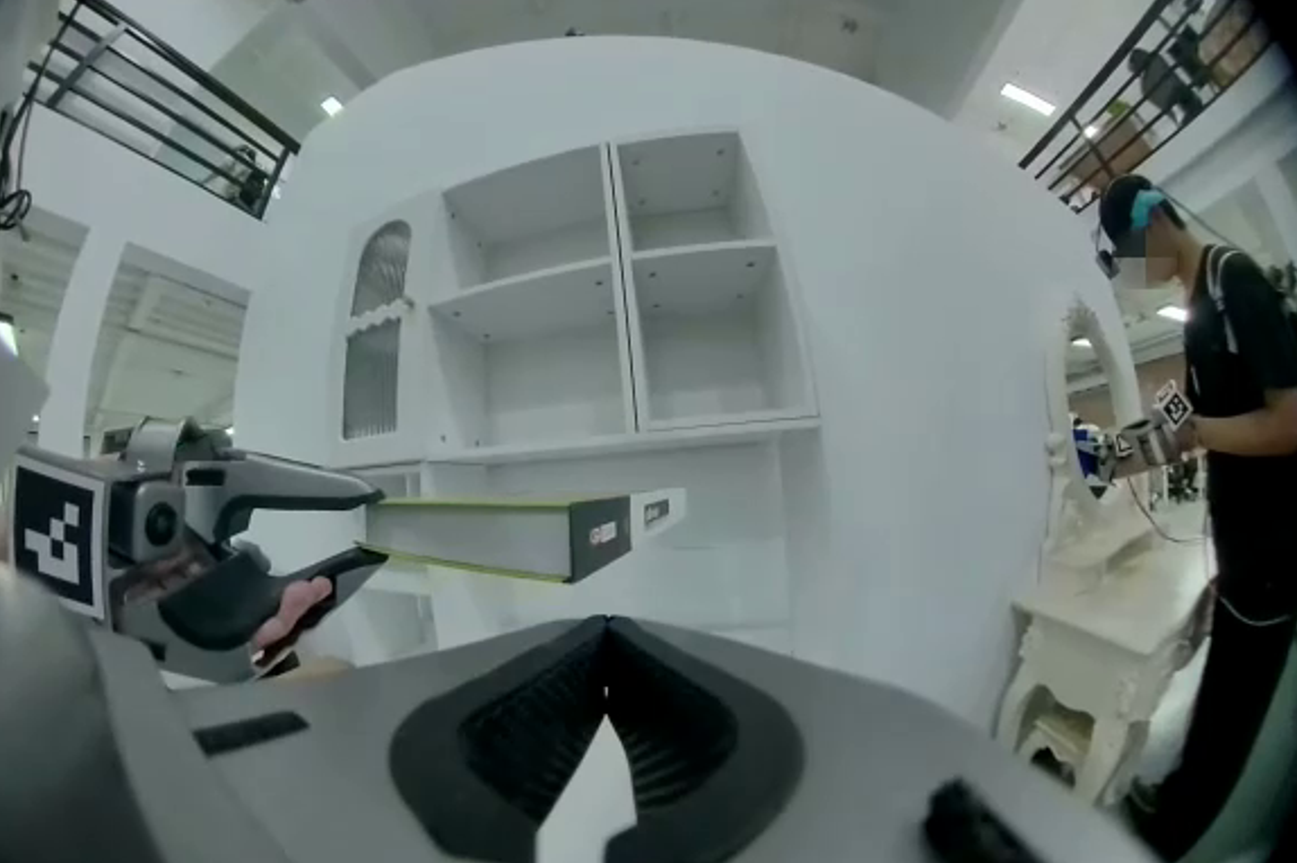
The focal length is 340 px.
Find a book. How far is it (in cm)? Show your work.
Pixel: (500, 534)
Edges: (522, 498), (525, 577)
Size in the image = √((525 - 522)² + (577 - 498)²) = 79 px
True size ≈ 3.3 cm
Depth = focal length × true size / size in the image = 340 × 3.3 / 79 = 14.2 cm
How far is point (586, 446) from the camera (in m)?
0.558
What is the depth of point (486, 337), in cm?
82.6
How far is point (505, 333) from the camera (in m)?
0.811
